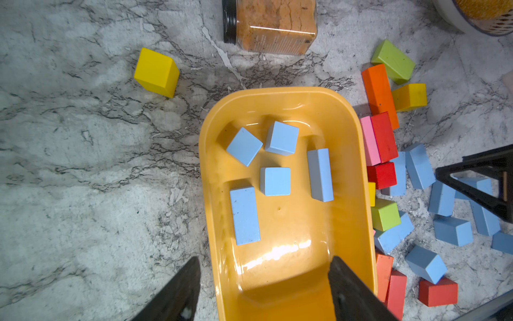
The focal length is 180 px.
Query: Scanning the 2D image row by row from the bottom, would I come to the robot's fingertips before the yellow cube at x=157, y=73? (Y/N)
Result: Y
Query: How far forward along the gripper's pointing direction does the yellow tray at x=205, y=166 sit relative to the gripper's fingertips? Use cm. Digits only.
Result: 7.2
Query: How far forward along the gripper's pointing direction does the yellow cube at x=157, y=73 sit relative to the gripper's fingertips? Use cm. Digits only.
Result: 13.2
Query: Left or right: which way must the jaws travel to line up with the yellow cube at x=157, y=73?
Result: left
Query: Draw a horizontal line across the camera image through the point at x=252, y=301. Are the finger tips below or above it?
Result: above
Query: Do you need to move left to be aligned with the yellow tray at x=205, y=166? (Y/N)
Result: Y
